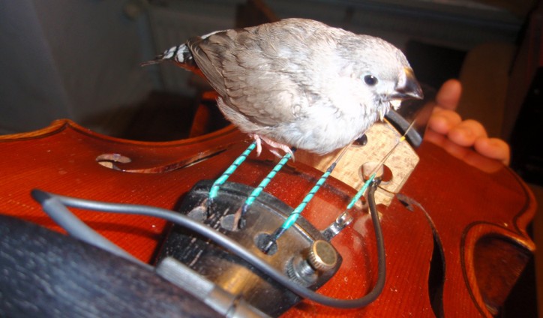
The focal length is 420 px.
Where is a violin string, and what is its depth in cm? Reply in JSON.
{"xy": [304, 201], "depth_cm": 16.8}
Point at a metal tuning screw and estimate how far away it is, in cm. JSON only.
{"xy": [313, 262], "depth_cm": 14.4}
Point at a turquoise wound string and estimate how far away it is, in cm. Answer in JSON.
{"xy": [264, 183], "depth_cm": 16.2}
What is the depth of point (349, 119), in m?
0.192
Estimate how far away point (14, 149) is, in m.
0.233
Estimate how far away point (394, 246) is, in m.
0.222
